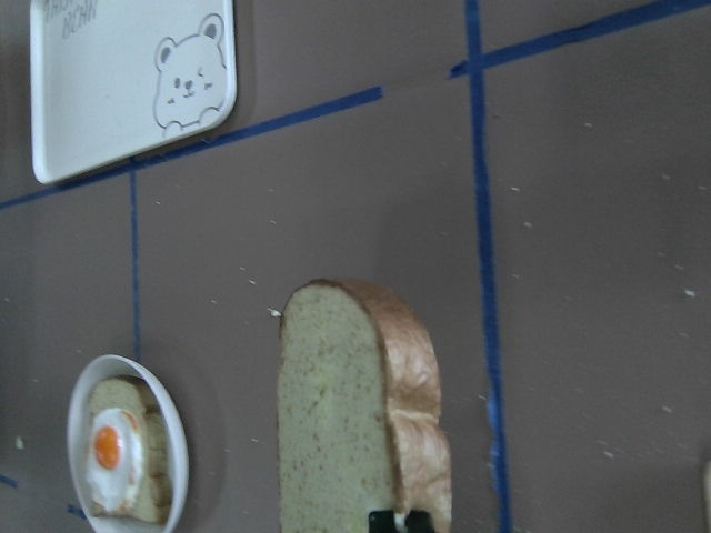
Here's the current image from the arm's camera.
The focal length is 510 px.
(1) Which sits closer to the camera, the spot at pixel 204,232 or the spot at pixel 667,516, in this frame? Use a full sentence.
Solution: From the camera's viewpoint, the closer of the spot at pixel 204,232 and the spot at pixel 667,516 is the spot at pixel 667,516.
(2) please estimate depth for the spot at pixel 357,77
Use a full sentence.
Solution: The spot at pixel 357,77 sits 391 millimetres from the camera.
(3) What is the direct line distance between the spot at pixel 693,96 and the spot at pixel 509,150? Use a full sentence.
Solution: The distance from the spot at pixel 693,96 to the spot at pixel 509,150 is 99 millimetres.
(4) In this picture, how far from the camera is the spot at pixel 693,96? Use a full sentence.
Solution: The depth of the spot at pixel 693,96 is 268 millimetres.
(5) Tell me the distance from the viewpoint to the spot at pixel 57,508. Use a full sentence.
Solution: The camera sees the spot at pixel 57,508 at a depth of 653 millimetres.
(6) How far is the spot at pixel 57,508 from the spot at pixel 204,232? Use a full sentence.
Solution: The spot at pixel 204,232 lies at a distance from the spot at pixel 57,508 of about 446 millimetres.
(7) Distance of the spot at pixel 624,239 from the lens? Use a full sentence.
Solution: Measured from the camera, the spot at pixel 624,239 is 286 millimetres away.
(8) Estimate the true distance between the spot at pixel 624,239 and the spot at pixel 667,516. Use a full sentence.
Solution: The straight-line distance between the spot at pixel 624,239 and the spot at pixel 667,516 is 150 millimetres.
